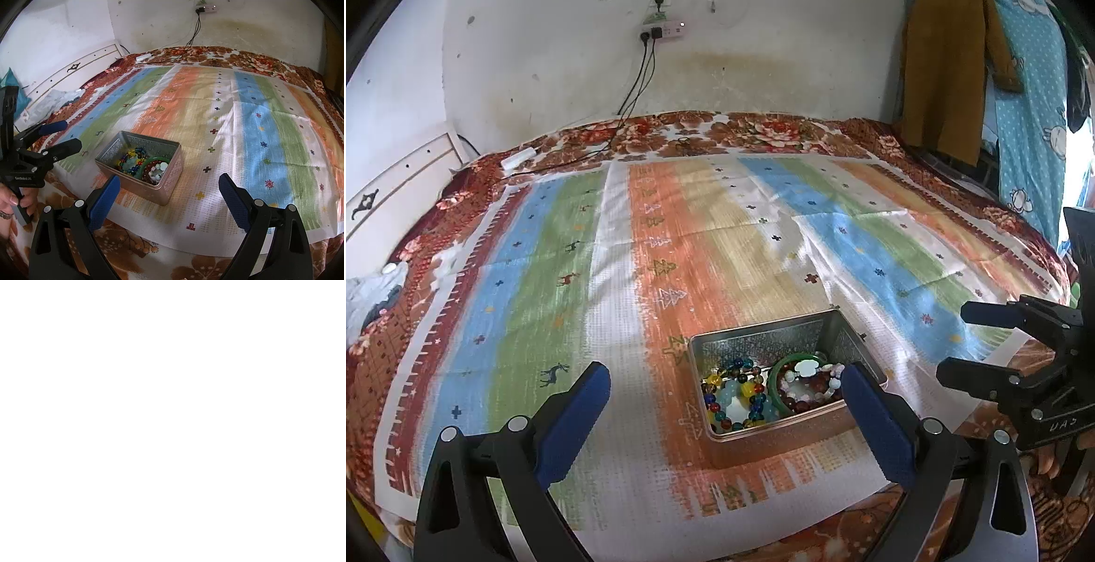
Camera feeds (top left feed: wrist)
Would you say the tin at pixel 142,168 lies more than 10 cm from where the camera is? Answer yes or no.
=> Yes
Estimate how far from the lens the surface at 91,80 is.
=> About 82.9 cm
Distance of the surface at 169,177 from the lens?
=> About 19.5 cm
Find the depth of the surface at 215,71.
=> About 64.6 cm
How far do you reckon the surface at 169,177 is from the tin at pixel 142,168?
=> About 8.7 cm
